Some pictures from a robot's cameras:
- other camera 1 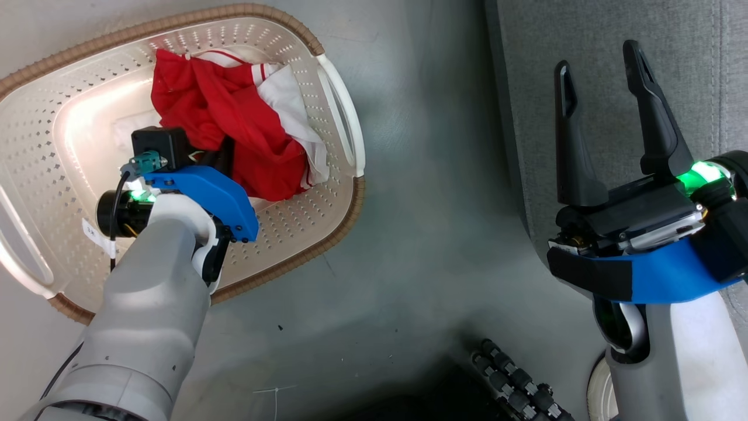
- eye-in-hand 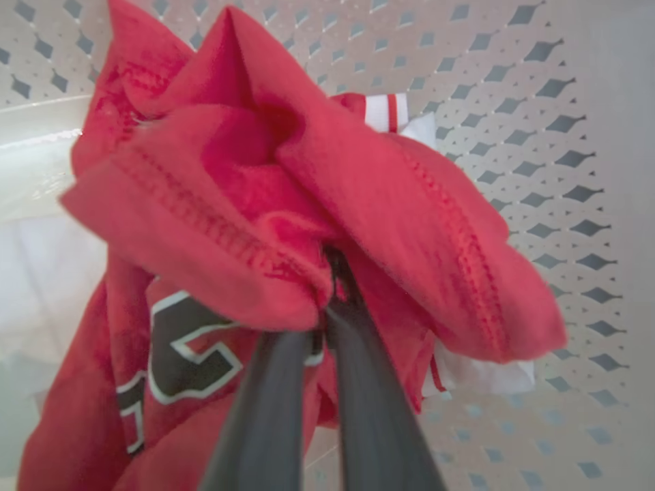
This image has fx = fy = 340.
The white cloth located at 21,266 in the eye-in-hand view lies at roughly 0.130 m from the camera.
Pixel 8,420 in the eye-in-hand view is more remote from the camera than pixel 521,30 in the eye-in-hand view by 0.033 m.
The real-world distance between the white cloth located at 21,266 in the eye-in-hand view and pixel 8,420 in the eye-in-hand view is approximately 0.062 m.
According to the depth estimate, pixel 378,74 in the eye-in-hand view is 0.130 m from the camera.
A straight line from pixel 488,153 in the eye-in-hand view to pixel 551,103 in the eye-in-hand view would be 0.025 m long.
